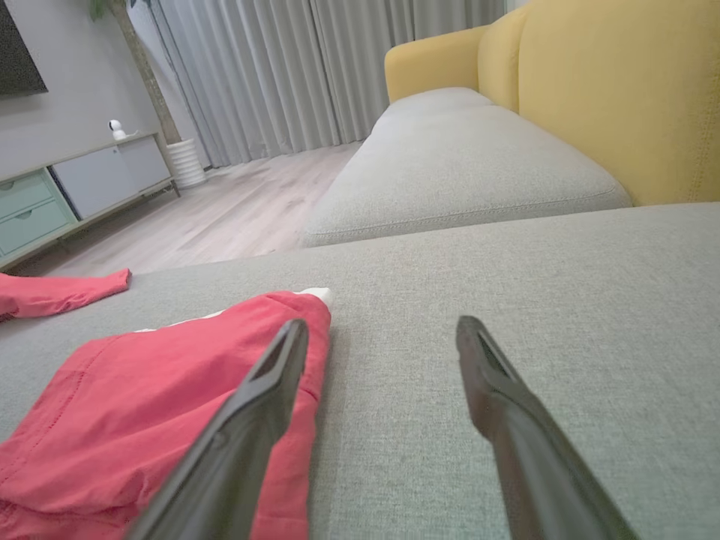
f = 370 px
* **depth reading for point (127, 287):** 0.466 meters
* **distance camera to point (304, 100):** 3.628 meters
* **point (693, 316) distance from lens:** 0.215 meters
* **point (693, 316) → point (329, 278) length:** 0.276 meters
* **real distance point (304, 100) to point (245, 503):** 3.953 meters
